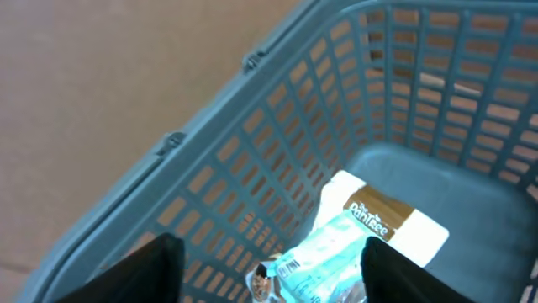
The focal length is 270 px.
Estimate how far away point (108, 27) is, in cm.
25.9
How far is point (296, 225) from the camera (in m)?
0.380
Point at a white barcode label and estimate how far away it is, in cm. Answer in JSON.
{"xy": [288, 268], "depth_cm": 31.1}
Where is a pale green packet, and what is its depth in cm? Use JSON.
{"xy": [316, 270], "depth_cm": 29.8}
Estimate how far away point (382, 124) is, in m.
0.405
